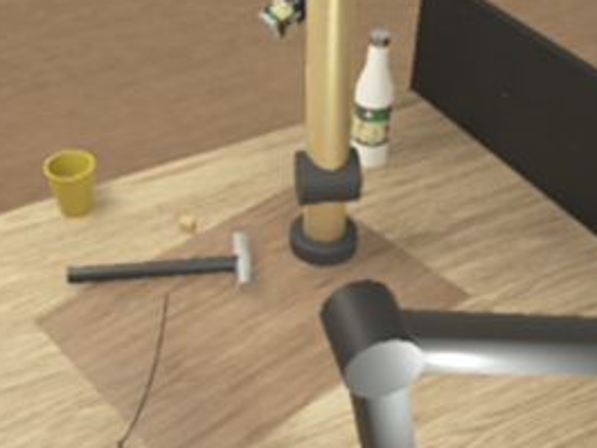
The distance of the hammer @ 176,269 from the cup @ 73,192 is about 0.22 meters.
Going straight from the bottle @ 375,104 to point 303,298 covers 0.37 meters.
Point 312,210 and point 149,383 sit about 0.35 meters from each other.
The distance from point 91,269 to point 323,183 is 0.36 meters.
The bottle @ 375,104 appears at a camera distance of 1.50 meters.
